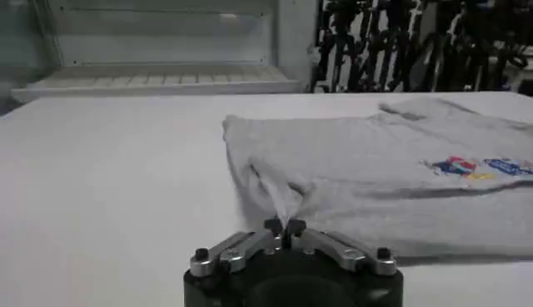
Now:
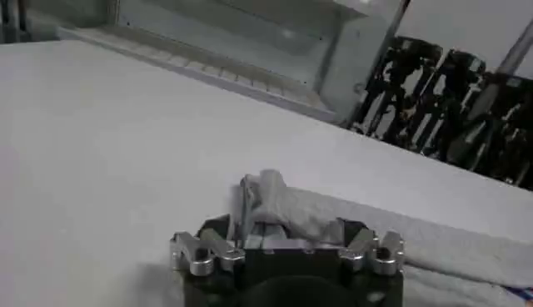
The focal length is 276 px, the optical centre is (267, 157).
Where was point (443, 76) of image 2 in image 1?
[383, 11]
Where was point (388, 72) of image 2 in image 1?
[333, 25]
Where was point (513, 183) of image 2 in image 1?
[472, 88]
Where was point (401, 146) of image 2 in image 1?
[366, 90]
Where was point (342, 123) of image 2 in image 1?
[306, 88]
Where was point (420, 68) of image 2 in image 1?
[360, 12]
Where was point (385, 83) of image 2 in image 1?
[333, 36]
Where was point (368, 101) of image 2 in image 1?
[324, 57]
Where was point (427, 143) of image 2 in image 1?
[389, 78]
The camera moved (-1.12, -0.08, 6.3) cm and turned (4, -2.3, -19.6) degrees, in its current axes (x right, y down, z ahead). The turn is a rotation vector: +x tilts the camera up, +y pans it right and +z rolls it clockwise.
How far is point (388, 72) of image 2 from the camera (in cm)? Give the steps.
In image 1: (333, 25)
Lens distortion: small
Without the rotation = (333, 25) rotated by (-4, 2.3, 19.6) degrees = (380, 77)
Disparity in x = 380 - 388 = -8 px, too small to triangulate
Depth ≈ 111.4 cm
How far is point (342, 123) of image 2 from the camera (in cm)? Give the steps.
In image 1: (306, 88)
Lens distortion: small
Without the rotation = (306, 88) rotated by (-4, 2.3, 19.6) degrees = (334, 126)
Disparity in x = 334 - 342 = -8 px, too small to triangulate
Depth ≈ 91.0 cm
